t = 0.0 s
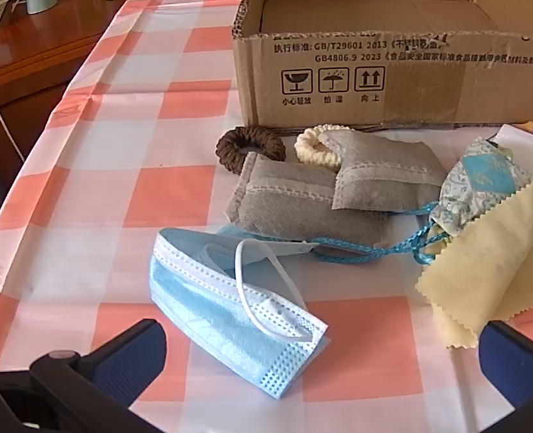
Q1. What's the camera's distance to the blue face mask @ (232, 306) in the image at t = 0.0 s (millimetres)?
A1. 209 mm

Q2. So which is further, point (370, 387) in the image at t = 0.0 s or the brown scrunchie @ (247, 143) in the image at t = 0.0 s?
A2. The brown scrunchie @ (247, 143) in the image at t = 0.0 s

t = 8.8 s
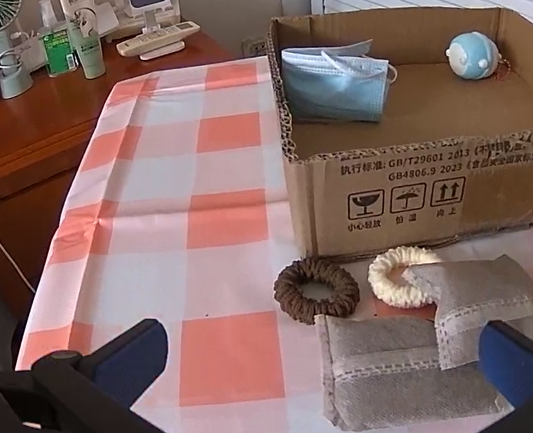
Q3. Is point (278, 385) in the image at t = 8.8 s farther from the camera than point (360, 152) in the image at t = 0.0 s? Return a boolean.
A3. False

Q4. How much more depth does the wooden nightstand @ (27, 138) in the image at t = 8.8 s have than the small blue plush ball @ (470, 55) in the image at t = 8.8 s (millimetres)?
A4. 185 mm

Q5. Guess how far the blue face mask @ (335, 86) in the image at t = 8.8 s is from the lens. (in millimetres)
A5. 354 mm

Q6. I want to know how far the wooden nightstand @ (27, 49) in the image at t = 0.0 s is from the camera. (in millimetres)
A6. 637 mm

